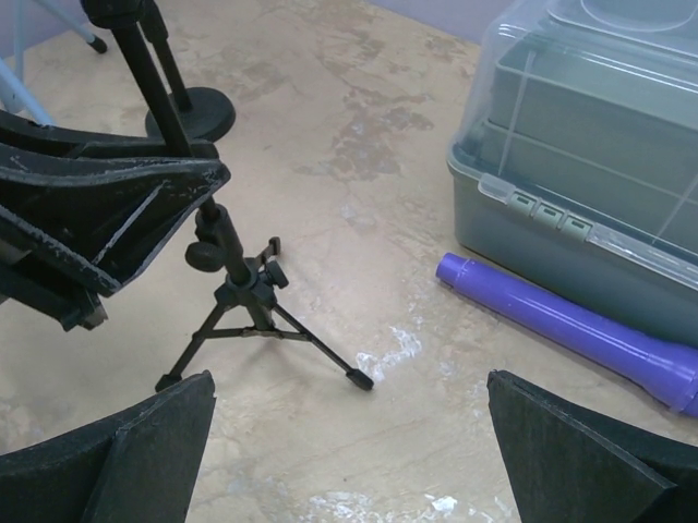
To move the purple microphone toward the middle of the image, do I slide it right or left? Answer: Left.
Is the purple microphone neither right of the centre nor in the exact middle of the photo? Answer: No.
